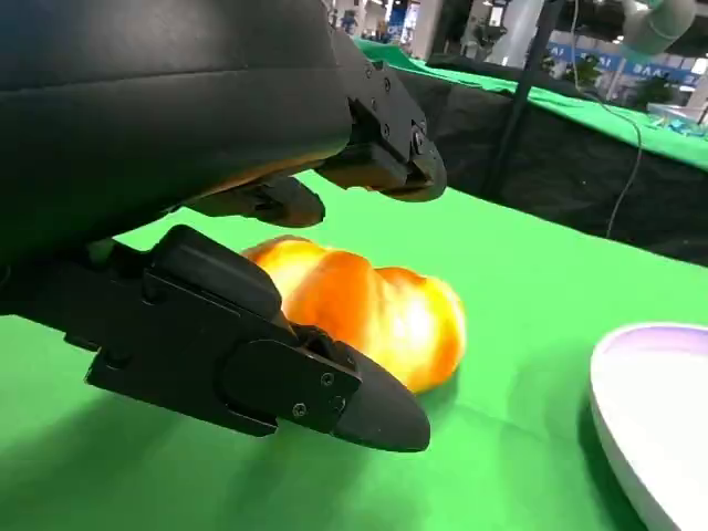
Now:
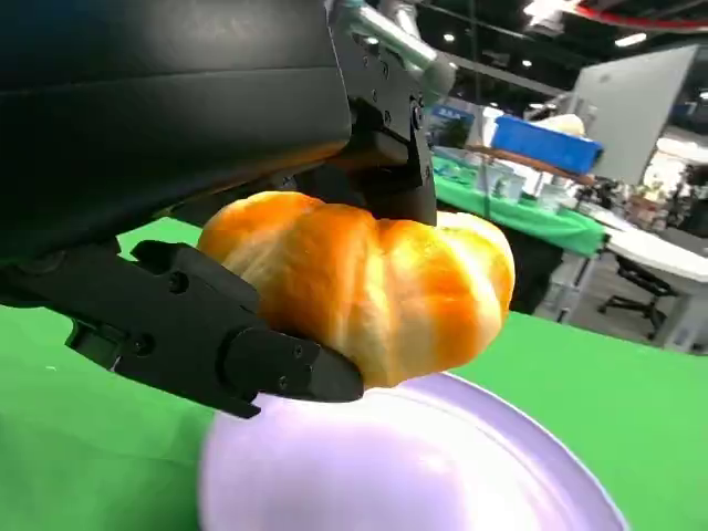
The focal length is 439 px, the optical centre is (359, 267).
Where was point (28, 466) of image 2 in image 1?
hidden
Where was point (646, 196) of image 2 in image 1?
out of view
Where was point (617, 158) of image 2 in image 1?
out of view
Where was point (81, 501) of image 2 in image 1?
[461, 446]
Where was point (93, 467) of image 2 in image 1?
[455, 411]
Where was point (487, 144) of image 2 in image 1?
out of view
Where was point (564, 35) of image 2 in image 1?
out of view
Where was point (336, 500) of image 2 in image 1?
out of view
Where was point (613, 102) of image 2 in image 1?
out of view
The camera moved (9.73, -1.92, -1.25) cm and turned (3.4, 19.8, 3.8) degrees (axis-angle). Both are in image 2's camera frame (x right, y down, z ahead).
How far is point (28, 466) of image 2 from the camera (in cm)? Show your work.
In image 1: hidden, so can't triangulate
Estimated depth ≈ 18.0 cm
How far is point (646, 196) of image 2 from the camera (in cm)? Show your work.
In image 1: out of view, so can't triangulate
Estimated depth ≈ 488.1 cm
